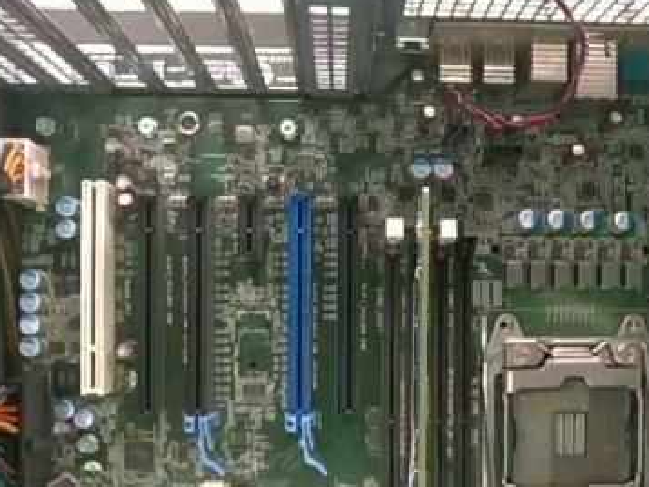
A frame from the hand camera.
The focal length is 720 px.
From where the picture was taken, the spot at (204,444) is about 28.8 cm away.
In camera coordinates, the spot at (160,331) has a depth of 30.4 cm.
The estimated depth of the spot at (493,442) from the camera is 29.7 cm.
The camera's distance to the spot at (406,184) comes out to 31.0 cm.
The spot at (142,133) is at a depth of 31.4 cm.
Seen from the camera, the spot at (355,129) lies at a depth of 31.3 cm.
